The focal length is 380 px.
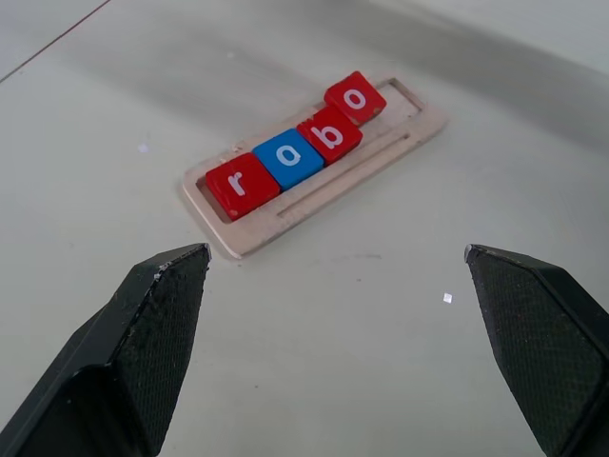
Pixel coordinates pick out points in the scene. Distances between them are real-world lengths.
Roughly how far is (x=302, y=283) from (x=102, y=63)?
0.18m

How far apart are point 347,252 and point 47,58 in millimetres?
214

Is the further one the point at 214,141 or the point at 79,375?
the point at 214,141

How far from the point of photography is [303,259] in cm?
18.8

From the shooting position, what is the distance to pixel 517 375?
0.258 ft

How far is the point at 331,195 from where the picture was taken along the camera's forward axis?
0.21 m

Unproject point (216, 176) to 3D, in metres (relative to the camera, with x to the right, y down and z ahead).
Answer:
(-0.046, -0.028, 0.196)

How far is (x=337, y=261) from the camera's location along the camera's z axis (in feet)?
0.63

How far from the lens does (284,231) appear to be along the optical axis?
0.19 meters

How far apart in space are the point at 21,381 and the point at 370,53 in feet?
0.88

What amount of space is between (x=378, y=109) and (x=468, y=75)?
86 mm

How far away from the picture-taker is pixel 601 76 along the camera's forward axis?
28.5 cm

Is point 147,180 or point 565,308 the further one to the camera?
point 147,180

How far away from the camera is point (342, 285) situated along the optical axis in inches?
7.30

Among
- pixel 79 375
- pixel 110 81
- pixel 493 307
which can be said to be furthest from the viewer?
pixel 110 81

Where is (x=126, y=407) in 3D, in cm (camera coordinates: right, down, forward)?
(-2.9, 2.9, 6.0)

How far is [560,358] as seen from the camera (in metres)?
0.07

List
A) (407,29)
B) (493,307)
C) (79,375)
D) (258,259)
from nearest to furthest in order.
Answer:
1. (79,375)
2. (493,307)
3. (258,259)
4. (407,29)

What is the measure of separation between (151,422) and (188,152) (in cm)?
16.1

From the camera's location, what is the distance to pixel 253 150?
20.6 centimetres

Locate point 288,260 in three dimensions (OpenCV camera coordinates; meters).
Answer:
(-0.008, 0.015, 0.187)

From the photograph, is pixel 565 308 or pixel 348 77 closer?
pixel 565 308
